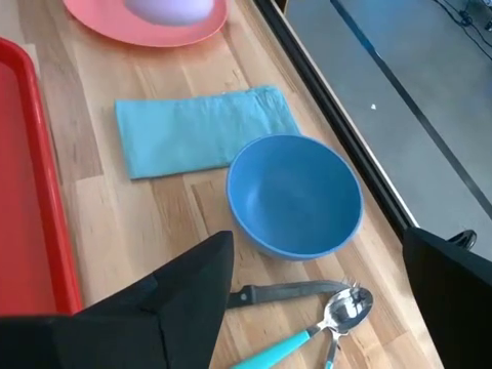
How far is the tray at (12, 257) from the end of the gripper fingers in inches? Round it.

The fingertips are 13 inches from the tray at (12, 257).

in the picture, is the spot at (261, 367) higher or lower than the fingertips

The spot at (261, 367) is lower in the picture.

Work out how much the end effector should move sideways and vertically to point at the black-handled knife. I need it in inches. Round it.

2 inches to the left and 7 inches down, roughly.

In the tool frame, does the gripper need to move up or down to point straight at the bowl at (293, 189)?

In the gripper's own frame, the vertical direction toward the bowl at (293, 189) is down.

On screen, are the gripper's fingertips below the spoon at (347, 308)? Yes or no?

No.

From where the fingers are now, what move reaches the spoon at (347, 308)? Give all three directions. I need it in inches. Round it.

The move is 2 inches to the right, 8 inches down and 8 inches forward.

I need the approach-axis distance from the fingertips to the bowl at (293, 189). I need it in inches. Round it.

The bowl at (293, 189) is 11 inches ahead.

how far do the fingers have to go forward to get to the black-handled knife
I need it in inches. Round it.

Something like 7 inches.

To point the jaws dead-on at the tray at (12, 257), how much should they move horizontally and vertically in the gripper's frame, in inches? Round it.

Aligning the claw with the tray at (12, 257) in the tool frame takes 11 inches to the left and 5 inches down.

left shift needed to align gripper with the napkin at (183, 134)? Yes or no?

yes

